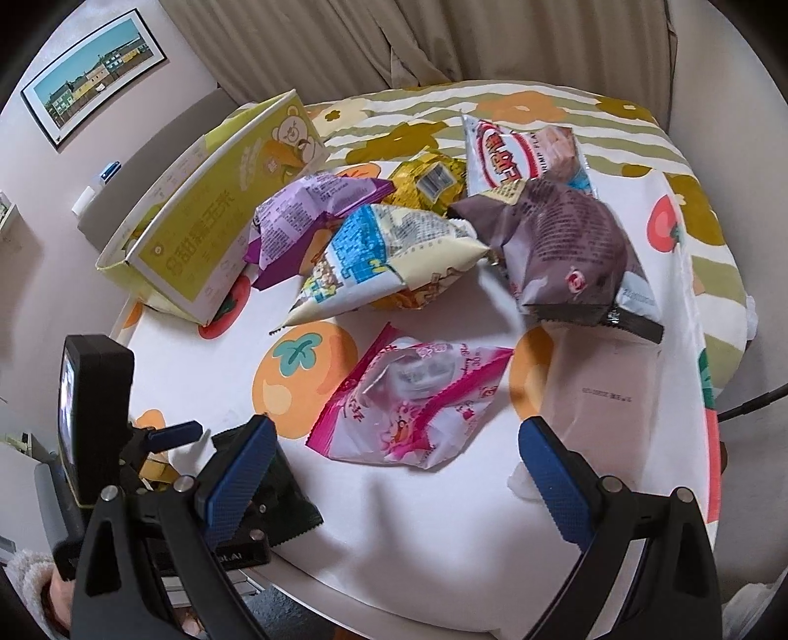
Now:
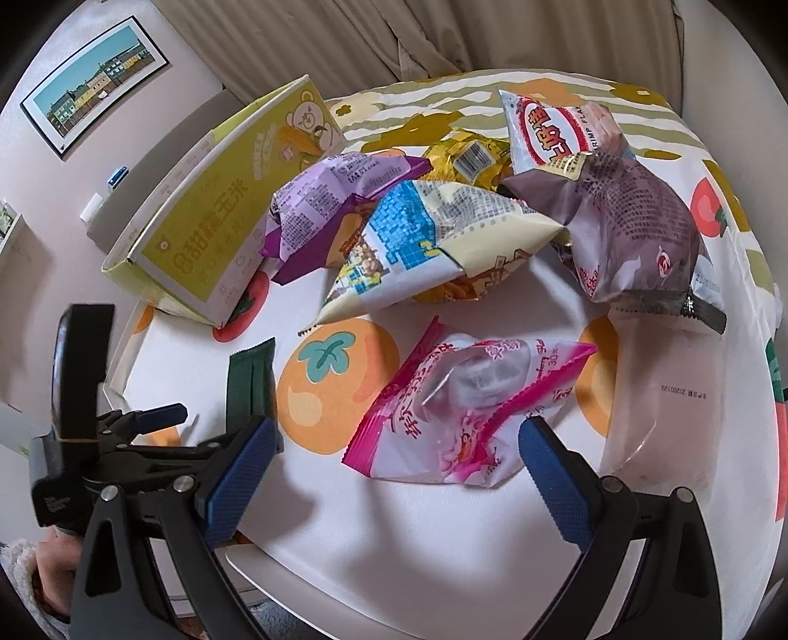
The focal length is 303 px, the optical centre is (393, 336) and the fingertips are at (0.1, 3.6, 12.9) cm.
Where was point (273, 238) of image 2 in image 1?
[254, 247]
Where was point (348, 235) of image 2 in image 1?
[319, 248]
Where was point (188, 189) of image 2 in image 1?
[181, 199]
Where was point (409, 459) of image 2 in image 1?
[357, 441]
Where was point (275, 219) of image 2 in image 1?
[257, 230]
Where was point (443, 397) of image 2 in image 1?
[384, 389]
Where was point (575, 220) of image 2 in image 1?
[512, 241]
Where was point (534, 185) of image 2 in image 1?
[477, 209]
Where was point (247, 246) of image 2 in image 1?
[232, 252]
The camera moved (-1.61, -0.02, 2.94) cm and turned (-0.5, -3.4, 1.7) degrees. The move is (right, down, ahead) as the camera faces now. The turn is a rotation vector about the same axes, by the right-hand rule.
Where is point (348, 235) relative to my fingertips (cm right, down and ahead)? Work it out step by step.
Match in image 1: (319, 248)
Lens distortion: too large to triangulate
Estimated depth ≈ 20.1 cm
Right of the camera ≈ -3.1 cm
Down from the camera ≈ -7.0 cm
Offset = (right, down, depth) - fingertips = (-3.1, -7.0, 20.1) - (0.1, 3.6, 12.9) = (-3.2, -10.6, 7.2) cm
Between the fingers? no
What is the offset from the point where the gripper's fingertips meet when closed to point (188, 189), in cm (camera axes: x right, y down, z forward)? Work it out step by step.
Match in image 1: (181, 199)
Lens distortion: too large to triangulate
Estimated depth ≈ 18.4 cm
Right of the camera ≈ -16.9 cm
Down from the camera ≈ -12.1 cm
Offset = (right, down, depth) - fingertips = (-16.9, -12.1, 18.4) - (0.1, 3.6, 12.9) = (-17.0, -15.7, 5.5) cm
Between the fingers? no
